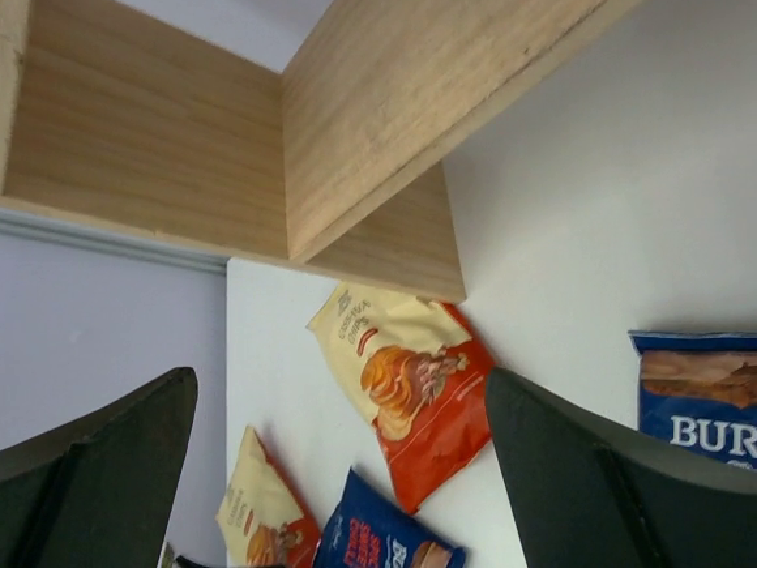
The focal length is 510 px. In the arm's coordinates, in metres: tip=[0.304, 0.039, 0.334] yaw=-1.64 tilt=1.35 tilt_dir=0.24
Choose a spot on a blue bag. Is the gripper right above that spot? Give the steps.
Blue bag: pixel (697, 383)
Where the gripper would land: (731, 424)
Offset right in the image ~ -0.014 m
Offset up in the image ~ 0.028 m
Image right, in the arm's axes = (cos(yaw), sin(yaw)) = (cos(-1.64), sin(-1.64)) = (-0.069, -0.998)
Image up, in the arm's axes = (-sin(yaw), cos(yaw)) = (0.998, -0.069)
Move = offset right * image right + offset up * image up = -0.014 * (-0.069, -0.998) + 0.028 * (0.998, -0.069) = (0.029, 0.012) m
Goal = tip + move = (0.304, 0.039) + (0.029, 0.012) = (0.333, 0.051) m
Distance to move = sqrt(0.029**2 + 0.012**2) = 0.031 m
Lined up (within 0.02 m)? 0.031 >= 0.02, so no
